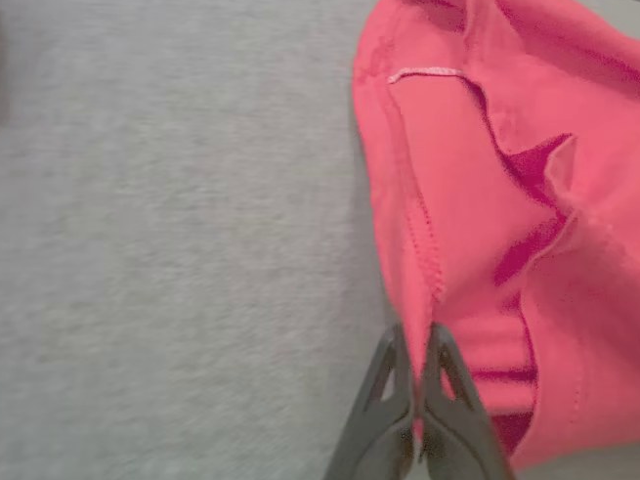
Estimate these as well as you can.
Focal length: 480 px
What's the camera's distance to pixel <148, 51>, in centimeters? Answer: 21 centimeters
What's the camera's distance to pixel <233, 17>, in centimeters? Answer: 23 centimeters
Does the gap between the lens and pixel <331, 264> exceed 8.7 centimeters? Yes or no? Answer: yes
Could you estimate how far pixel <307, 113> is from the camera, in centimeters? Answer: 20 centimeters
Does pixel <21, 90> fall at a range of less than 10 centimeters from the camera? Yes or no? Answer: no
